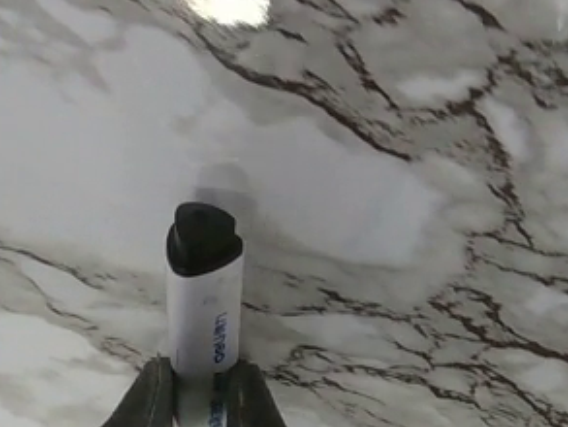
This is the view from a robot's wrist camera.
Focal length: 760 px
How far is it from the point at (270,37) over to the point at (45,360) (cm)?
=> 9.3
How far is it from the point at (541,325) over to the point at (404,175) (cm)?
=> 3.7
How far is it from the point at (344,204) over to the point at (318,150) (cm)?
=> 1.1
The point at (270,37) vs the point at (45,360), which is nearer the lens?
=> point at (270,37)
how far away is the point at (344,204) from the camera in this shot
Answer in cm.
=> 12.4
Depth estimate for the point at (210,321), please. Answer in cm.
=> 12.7
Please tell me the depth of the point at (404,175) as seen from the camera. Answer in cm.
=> 11.9
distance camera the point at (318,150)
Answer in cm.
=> 11.9
